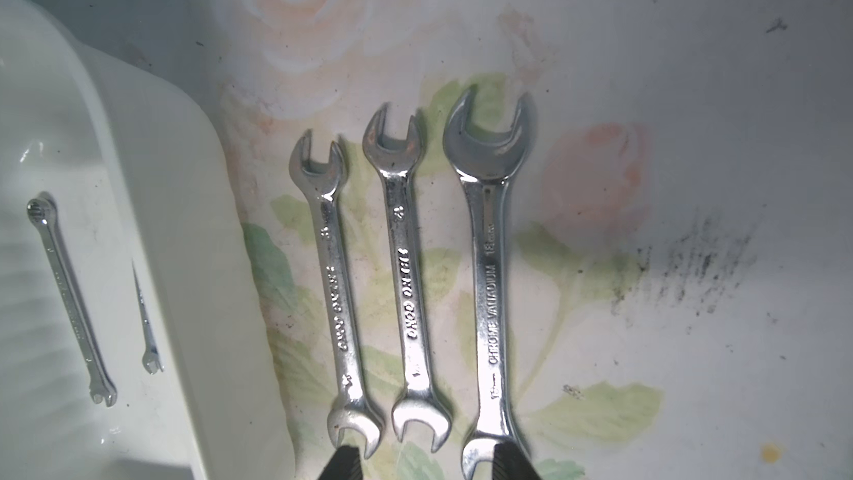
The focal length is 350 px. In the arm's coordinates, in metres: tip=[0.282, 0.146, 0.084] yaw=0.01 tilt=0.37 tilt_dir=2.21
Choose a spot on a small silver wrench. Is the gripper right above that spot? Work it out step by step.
Small silver wrench: pixel (41, 209)
Going straight down, the gripper lands at: (453, 345)
Gap right in the picture ≈ -0.240 m
Gap up in the picture ≈ 0.057 m
Picture right, in the arm's axes = (cos(yaw), sin(yaw)) = (cos(0.01), sin(0.01)) = (1.000, 0.010)
Picture up, in the arm's axes = (-sin(yaw), cos(yaw)) = (-0.010, 1.000)
Move = gap right · picture right + gap up · picture up = -0.240 · (1.000, 0.010) + 0.057 · (-0.010, 1.000) = (-0.241, 0.055) m
Target = tip + move = (0.282, 0.146) + (-0.241, 0.055) = (0.041, 0.201) m
Distance to move = √((-0.241)² + 0.055²) = 0.247 m
Lined up (within 0.02 m)? 0.247 ≥ 0.02, so no
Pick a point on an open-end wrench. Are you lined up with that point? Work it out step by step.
Open-end wrench: pixel (486, 162)
Going straight down, the gripper lands at: (453, 345)
Gap right in the picture ≈ 0.012 m
Gap up in the picture ≈ 0.079 m
Picture right, in the arm's axes = (cos(yaw), sin(yaw)) = (cos(0.01), sin(0.01)) = (1.000, 0.010)
Picture up, in the arm's axes = (-sin(yaw), cos(yaw)) = (-0.010, 1.000)
Move = gap right · picture right + gap up · picture up = 0.012 · (1.000, 0.010) + 0.079 · (-0.010, 1.000) = (0.011, 0.079) m
Target = tip + move = (0.282, 0.146) + (0.011, 0.079) = (0.293, 0.225) m
Distance to move = √(0.011² + 0.079²) = 0.080 m
Lined up (within 0.02 m)? 0.080 ≥ 0.02, so no
